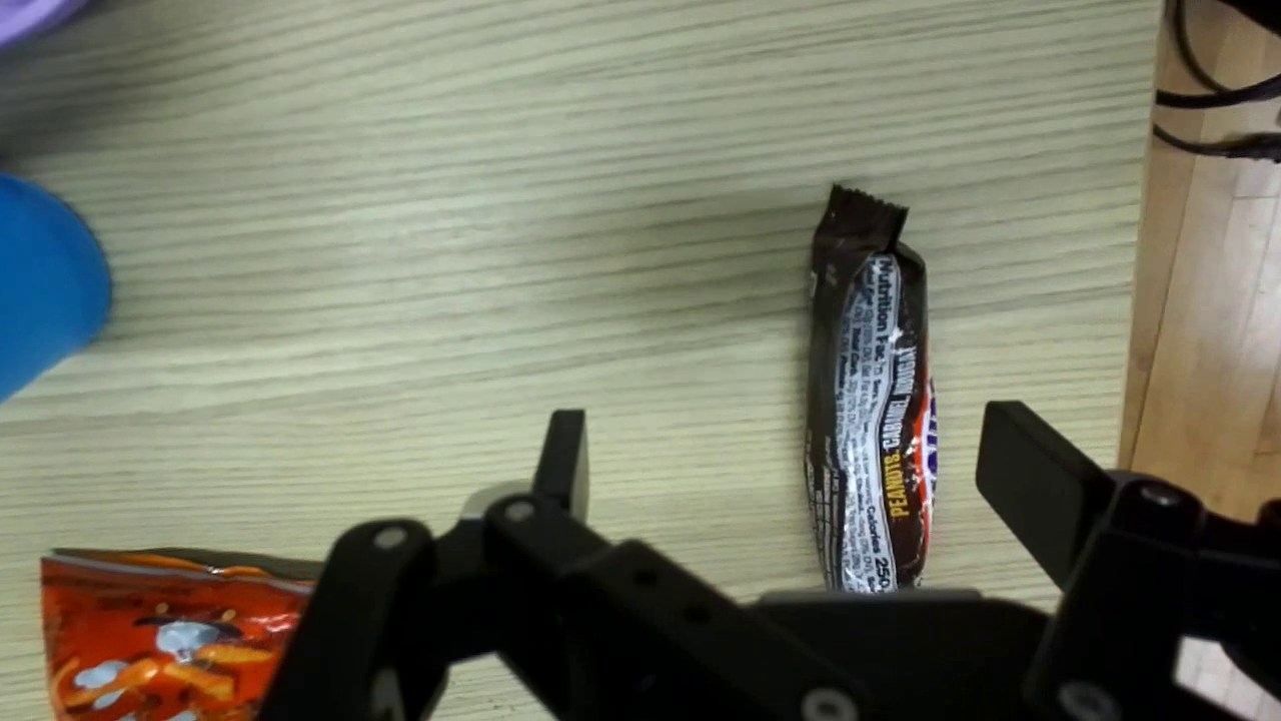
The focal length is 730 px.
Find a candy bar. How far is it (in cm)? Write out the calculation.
Location: (871, 401)
Endpoints: (806, 388), (933, 390)
Size in the image = √((933 - 806)² + (390 - 388)²) = 127 px
True size ≈ 3.4 cm
Distance = focal length × true size / size in the image = 730 × 3.4 / 127 = 19.5 cm
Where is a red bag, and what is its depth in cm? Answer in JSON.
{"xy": [171, 642], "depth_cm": 22.1}
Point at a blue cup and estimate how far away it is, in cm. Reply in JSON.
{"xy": [45, 285], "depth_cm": 18.3}
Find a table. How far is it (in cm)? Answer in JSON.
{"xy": [400, 251], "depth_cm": 21.4}
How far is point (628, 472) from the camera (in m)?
0.24
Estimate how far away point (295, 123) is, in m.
0.20
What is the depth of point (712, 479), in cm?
23.9
